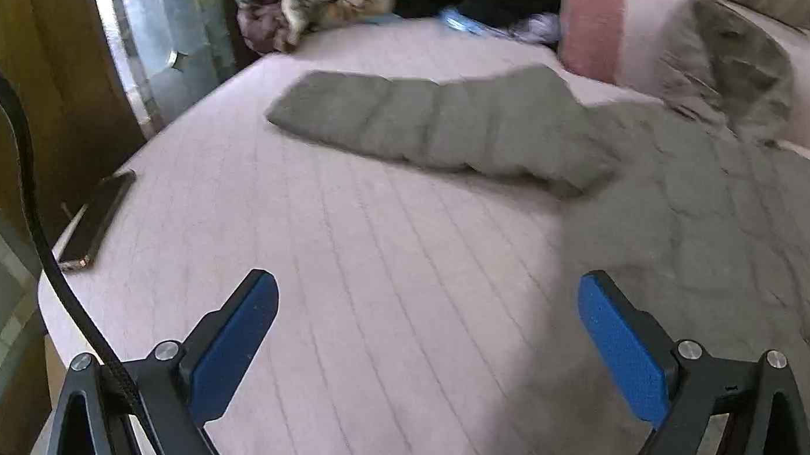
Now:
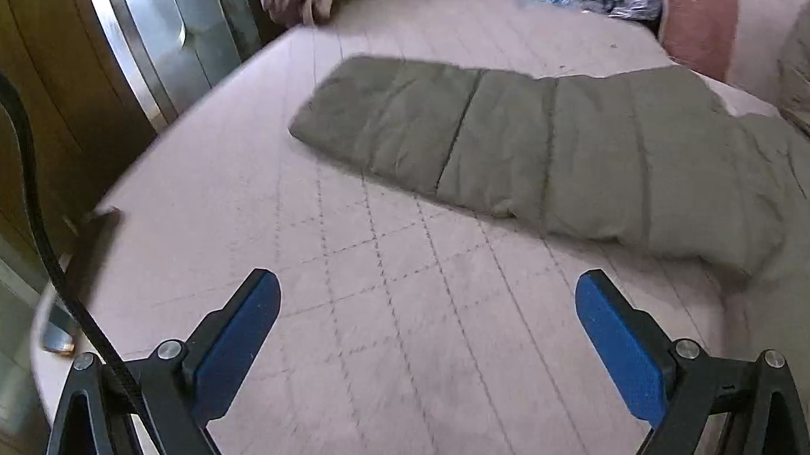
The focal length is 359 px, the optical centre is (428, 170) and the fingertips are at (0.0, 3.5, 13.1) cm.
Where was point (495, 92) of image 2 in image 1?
[404, 91]
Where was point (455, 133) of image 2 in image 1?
[374, 115]
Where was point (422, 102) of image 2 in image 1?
[355, 98]
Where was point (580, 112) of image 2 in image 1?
[458, 99]
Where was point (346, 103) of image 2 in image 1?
[303, 100]
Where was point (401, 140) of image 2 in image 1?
[338, 120]
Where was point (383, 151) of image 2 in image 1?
[326, 127]
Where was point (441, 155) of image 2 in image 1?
[363, 127]
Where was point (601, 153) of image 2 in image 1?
[466, 122]
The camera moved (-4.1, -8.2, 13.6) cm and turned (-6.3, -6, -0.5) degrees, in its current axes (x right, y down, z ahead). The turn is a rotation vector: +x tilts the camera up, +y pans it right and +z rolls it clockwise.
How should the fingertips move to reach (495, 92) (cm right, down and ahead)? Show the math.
Match in image 1: (404, 91)
Lens distortion: small
With the camera's turn undone = (404, 91) rotated by (6.3, 6, 0.5) degrees = (442, 48)
Disparity in x = 442 - 495 = -53 px
Pixels from centre = 442 - 428 = 14 px
Depth = (focal length * move right - pixels from centre * move ahead) / disparity = (359 * (-4.1) - 14 * 13.6) / (-53) = (-1471.9 - 190.4) / (-53) = -1662.3 / (-53) = 31.4 cm
Right of the camera ~ 6.0 cm
Down from the camera ~ -6.9 cm
From the fingertips = (right, down, depth) - fingertips = (6.0, -6.9, 31.4) - (0.0, 3.5, 13.1) = (6.0, -10.4, 18.3) cm
If I closed now, would that point be between the fingertips? no
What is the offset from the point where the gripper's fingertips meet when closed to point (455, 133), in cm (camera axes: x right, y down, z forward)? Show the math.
Match in image 1: (374, 115)
Lens distortion: small
With the camera's turn undone = (374, 115) rotated by (6.3, 6, 0.5) degrees = (412, 74)
Disparity in y = 74 - 133 = -59 px
Pixels from centre = 74 - 170 = -96 px
Depth = (focal length * move down - pixels from centre * move ahead) / disparity = (359 * (-8.2) - (-96) * 13.6) / (-59) = (-2943.8 - (-1305.6)) / (-59) = -1638.2 / (-59) = 27.8 cm
Right of the camera = (x - centre x) * depth / focal length = (455 - 428) * 27.8 / 359 = 2.1 cm
Down from the camera = (y - centre y) * depth / focal length = (133 - 170) * 27.8 / 359 = -2.9 cm
From the fingertips = (right, down, depth) - fingertips = (2.1, -2.9, 27.8) - (0.0, 3.5, 13.1) = (2.1, -6.4, 14.7) cm
If I closed now, would that point be between the fingertips? no
